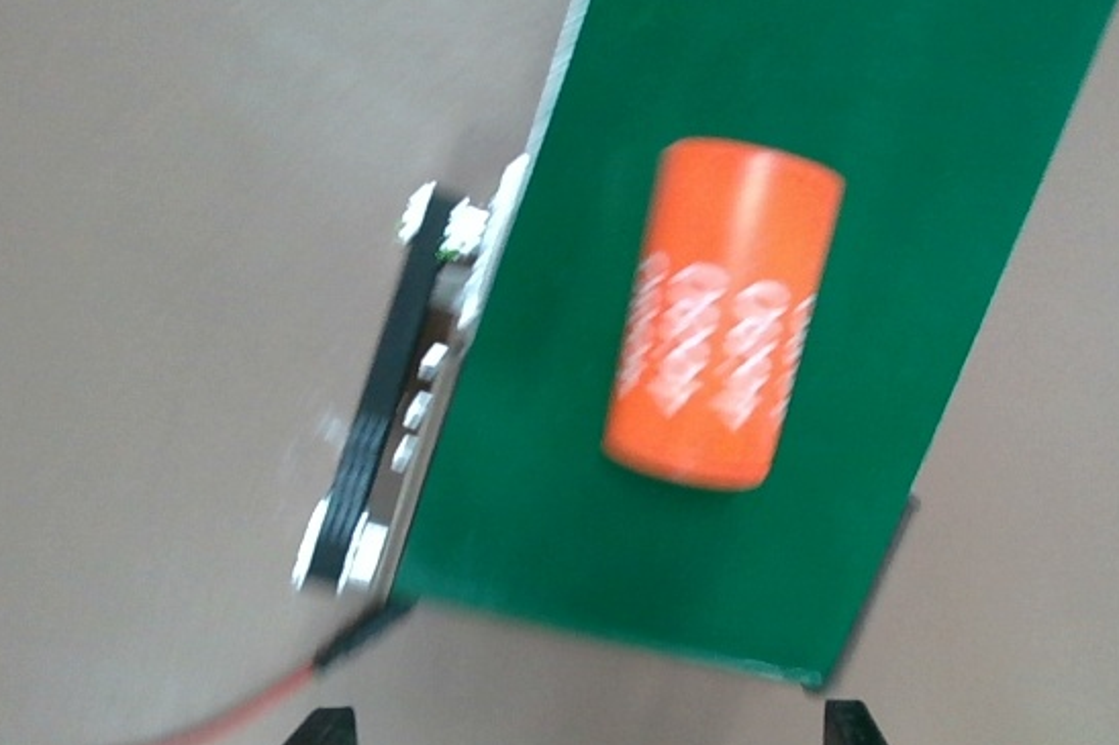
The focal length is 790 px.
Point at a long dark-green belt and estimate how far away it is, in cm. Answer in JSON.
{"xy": [885, 231], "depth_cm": 23.2}
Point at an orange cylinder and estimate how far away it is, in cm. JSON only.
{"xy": [721, 315], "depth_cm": 20.7}
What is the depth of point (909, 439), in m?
0.250
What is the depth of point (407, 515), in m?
0.234
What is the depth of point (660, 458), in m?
0.219
